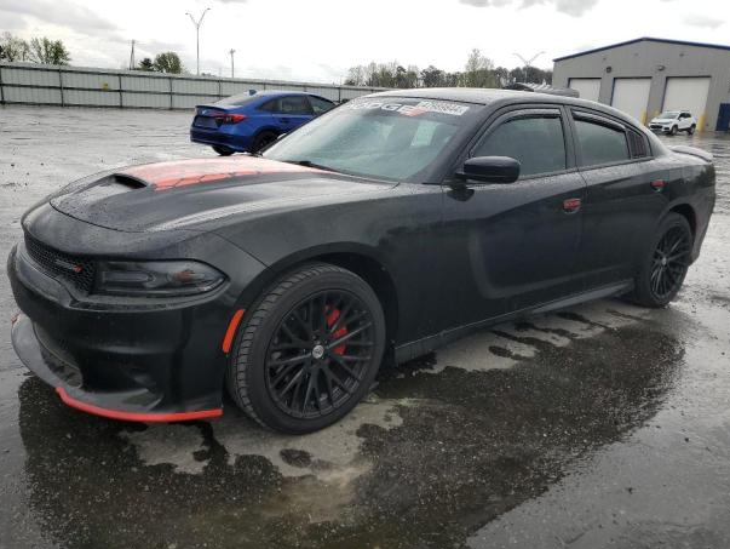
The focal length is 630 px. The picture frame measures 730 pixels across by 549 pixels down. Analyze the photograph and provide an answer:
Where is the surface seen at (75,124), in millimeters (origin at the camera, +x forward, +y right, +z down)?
(20800, -9583, -4972)

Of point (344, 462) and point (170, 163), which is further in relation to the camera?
point (170, 163)

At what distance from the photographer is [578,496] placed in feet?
8.11

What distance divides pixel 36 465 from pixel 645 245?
3.97 meters

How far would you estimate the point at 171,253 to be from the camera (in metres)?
2.34

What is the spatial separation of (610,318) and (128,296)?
349 centimetres

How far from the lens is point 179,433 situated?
9.02 feet

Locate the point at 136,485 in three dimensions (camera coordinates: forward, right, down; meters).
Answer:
(2.38, -0.87, 0.80)

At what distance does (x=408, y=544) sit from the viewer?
7.06ft

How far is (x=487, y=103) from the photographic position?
3.54 m

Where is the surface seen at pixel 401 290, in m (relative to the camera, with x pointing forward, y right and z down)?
(2.99, 0.17, 0.07)

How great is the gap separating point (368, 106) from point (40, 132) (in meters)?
15.8

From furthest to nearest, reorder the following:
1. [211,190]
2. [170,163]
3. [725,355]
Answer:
[725,355], [170,163], [211,190]

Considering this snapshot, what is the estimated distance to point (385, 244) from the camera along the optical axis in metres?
2.86

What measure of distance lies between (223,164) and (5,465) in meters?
1.71

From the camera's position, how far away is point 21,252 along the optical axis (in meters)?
2.89

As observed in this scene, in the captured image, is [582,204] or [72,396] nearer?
[72,396]

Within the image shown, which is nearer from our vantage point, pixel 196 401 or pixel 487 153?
pixel 196 401

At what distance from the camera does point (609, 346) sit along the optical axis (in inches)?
160

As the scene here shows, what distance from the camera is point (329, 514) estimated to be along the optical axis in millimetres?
2281

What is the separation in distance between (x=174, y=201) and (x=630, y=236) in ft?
10.1

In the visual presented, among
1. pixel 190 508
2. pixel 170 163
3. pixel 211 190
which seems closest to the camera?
pixel 190 508

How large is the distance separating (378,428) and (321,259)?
0.82m
